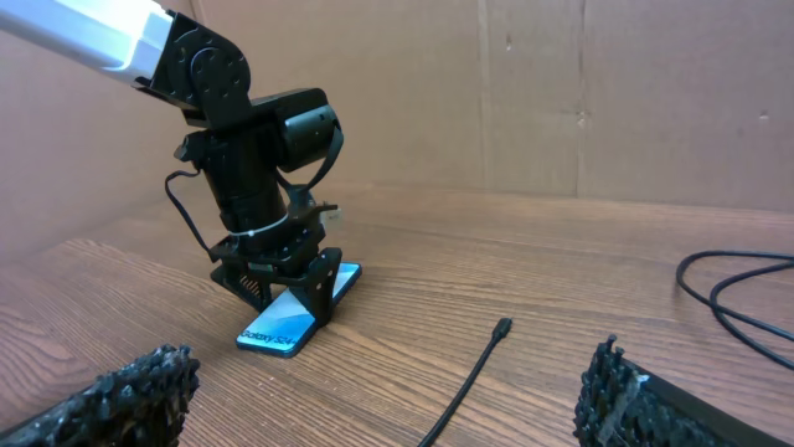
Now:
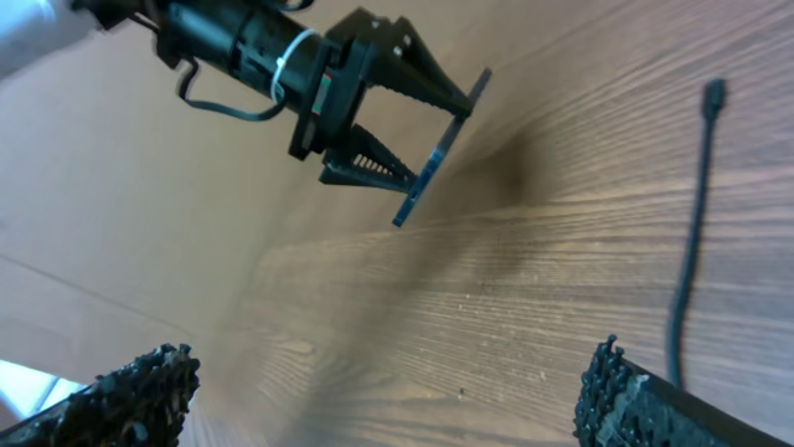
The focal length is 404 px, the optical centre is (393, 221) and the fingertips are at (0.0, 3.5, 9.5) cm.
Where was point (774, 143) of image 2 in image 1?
[517, 373]
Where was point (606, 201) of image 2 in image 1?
[411, 358]
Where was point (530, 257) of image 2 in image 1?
[339, 371]
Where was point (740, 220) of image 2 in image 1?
[480, 411]
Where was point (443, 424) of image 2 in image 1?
out of view
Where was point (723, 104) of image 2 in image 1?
[505, 336]
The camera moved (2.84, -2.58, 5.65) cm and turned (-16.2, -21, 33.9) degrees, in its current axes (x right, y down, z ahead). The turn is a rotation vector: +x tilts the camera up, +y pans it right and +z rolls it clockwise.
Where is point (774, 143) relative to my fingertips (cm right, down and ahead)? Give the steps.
Same point in image 1: (517, 373)
Lens distortion: small, but the parallax is too slight for a reliable depth
Depth ~ 21.0 cm
Right of the camera ~ 20.0 cm
Down from the camera ~ -4.1 cm
From the fingertips = (right, down, depth) - fingertips = (20.0, -4.1, 21.0) - (0.0, 3.5, 9.5) = (20.0, -7.6, 11.5) cm
Would the fingertips close on that exact spot? no
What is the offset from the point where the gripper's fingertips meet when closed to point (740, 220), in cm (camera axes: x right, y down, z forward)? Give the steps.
Same point in image 1: (480, 411)
Lens distortion: small
Without the rotation = (480, 411) rotated by (16.2, 21, -33.9) degrees = (712, 179)
Parallax in y = 179 - 220 = -41 px
Pixels from centre = 179 - 221 = -42 px
Depth = (focal length * move down - pixels from centre * move ahead) / parallax = (404 * (-2.58) - (-42) * 5.65) / (-41) = (-1042.32 - (-237.3)) / (-41) = -805.02 / (-41) = 19.6 cm
Right of the camera ~ 17.0 cm
Down from the camera ~ -0.1 cm
From the fingertips = (right, down, depth) - fingertips = (17.0, -0.1, 19.6) - (0.0, 3.5, 9.5) = (17.0, -3.6, 10.1) cm
Would the fingertips close on that exact spot? no
